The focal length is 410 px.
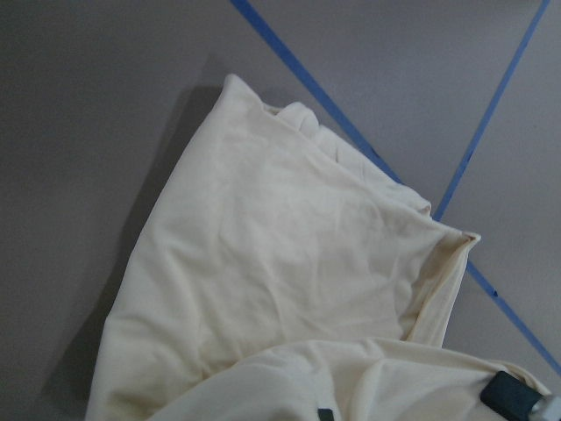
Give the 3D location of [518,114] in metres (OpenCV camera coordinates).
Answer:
(0.257, -0.107, 0.440)

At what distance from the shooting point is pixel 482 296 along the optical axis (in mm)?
419

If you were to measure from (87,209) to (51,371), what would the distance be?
91 millimetres

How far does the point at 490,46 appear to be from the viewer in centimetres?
41.1

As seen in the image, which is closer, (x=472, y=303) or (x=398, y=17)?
(x=398, y=17)

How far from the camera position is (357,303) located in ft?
1.079

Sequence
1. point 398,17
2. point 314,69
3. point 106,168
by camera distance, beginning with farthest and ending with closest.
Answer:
point 398,17 → point 314,69 → point 106,168

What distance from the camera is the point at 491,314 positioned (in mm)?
428

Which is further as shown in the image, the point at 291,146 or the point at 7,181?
the point at 291,146

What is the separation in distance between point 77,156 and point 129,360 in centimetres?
11.8

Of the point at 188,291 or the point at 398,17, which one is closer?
the point at 188,291

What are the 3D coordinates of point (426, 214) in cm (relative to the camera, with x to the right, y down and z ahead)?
(12.7, 0.1, 35.7)

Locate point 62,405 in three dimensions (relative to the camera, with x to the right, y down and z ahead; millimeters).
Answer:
(-122, 108, 226)

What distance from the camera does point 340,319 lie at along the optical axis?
0.320 m

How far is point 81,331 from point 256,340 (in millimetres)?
108

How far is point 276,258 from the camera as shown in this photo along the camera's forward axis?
27.9 cm

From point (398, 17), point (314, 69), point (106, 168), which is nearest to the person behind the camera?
point (106, 168)

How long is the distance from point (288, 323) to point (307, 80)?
0.582 ft

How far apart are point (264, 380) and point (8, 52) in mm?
209

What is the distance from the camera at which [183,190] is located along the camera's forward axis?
24.4 cm

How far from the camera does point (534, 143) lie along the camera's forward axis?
1.501 feet

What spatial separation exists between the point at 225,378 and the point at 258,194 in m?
0.116

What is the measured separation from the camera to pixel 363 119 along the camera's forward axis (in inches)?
13.01
